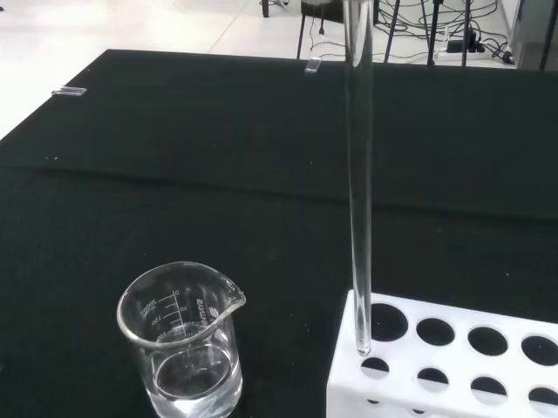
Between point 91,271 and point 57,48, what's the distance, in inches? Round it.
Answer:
About 99 inches
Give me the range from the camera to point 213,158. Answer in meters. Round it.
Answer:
About 0.61 meters
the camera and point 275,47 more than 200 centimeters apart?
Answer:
Yes
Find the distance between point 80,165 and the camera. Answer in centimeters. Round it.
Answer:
About 62 centimeters
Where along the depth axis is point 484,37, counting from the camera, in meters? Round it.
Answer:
About 2.57 meters
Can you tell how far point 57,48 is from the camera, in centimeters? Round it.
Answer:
About 265 centimeters
